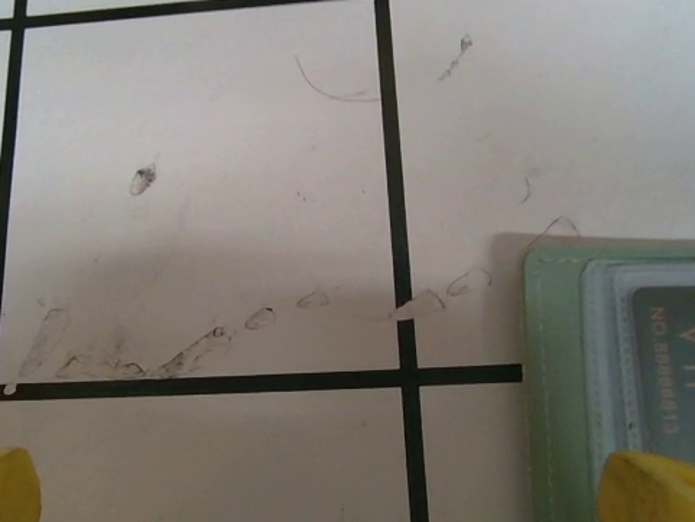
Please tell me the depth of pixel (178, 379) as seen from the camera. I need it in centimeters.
Approx. 12.9 cm.
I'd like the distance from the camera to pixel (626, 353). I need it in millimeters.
Approx. 127 mm.
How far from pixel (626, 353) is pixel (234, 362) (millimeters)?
Approx. 87 mm.
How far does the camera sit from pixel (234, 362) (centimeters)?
Approx. 13.0 cm.
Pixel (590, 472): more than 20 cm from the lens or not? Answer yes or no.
No.
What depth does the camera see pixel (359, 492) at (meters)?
Approx. 0.123 m.
